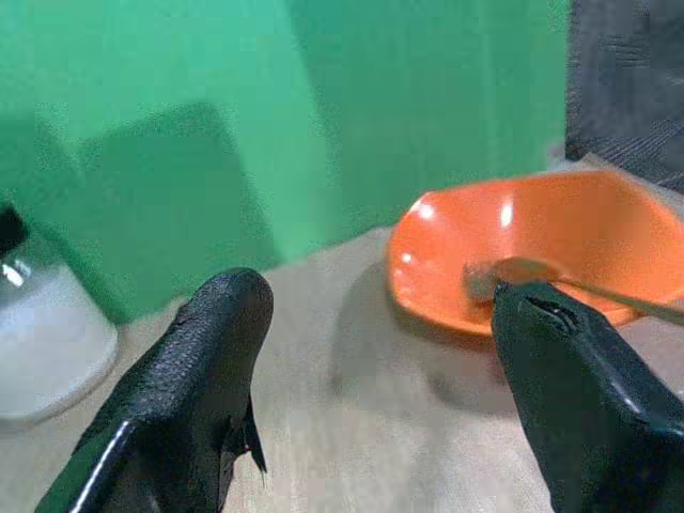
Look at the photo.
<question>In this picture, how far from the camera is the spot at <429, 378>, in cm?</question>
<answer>31.5 centimeters</answer>
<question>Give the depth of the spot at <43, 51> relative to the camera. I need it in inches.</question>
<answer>13.4 inches</answer>
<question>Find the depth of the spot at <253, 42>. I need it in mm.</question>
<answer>369 millimeters</answer>
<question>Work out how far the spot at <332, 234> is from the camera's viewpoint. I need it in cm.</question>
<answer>46.8 centimeters</answer>
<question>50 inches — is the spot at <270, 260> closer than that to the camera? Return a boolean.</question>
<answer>true</answer>
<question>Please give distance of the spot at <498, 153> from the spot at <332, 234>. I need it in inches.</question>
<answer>7.8 inches</answer>
